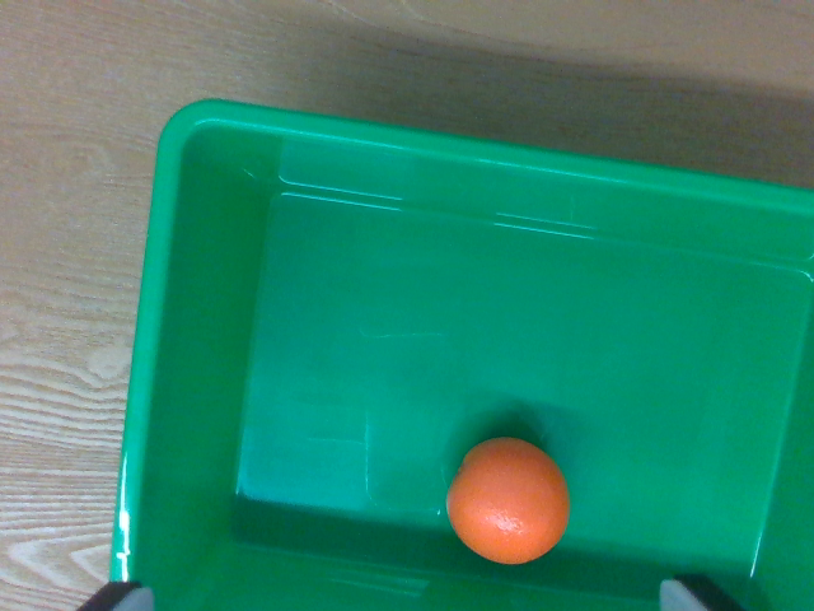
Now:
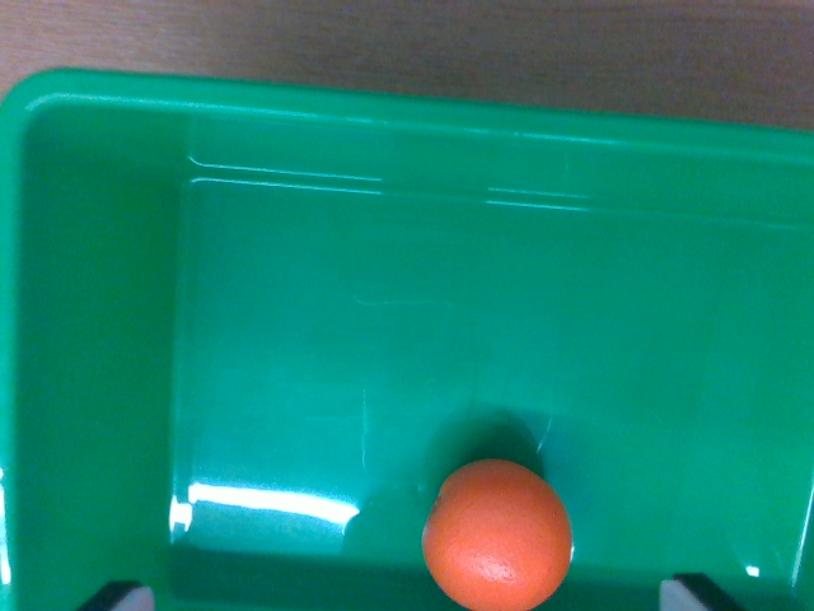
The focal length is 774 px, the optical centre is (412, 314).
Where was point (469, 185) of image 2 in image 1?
[503, 211]
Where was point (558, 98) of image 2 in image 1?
[578, 147]
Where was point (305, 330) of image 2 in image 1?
[358, 322]
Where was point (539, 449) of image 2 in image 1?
[545, 436]
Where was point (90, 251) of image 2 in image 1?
[210, 241]
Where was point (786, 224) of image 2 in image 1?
[758, 261]
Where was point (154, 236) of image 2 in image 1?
[247, 235]
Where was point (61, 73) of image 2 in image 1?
[217, 104]
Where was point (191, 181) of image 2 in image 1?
[278, 195]
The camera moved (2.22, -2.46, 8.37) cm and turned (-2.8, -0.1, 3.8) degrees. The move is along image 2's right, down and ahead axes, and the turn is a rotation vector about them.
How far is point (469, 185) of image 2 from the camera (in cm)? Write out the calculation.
Same point in image 1: (503, 211)
Lens distortion: small
With the camera's turn undone = (503, 211) rotated by (2.8, 0.1, -3.8) degrees = (497, 166)
Shift in x = 497 - 469 = 28 px
Pixels from centre = 497 - 412 = 85 px
Depth = (focal length × move right - pixels from centre × move ahead) / shift = (774 × 2.22 - 85 × 8.37) / 28 = (1718.28 - 711.45) / 28 = 1006.83 / 28 = 36.0 cm
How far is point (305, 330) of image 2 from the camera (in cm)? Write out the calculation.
Same point in image 1: (358, 322)
Lens distortion: small
With the camera's turn undone = (358, 322) rotated by (2.8, 0.1, -3.8) degrees = (359, 288)
Shift in x = 359 - 305 = 54 px
Pixels from centre = 359 - 412 = -53 px
Depth = (focal length × move right - pixels from centre × move ahead) / shift = (774 × 2.22 - (-53) × 8.37) / 54 = (1718.28 - (-443.61)) / 54 = 2161.89 / 54 = 40.0 cm
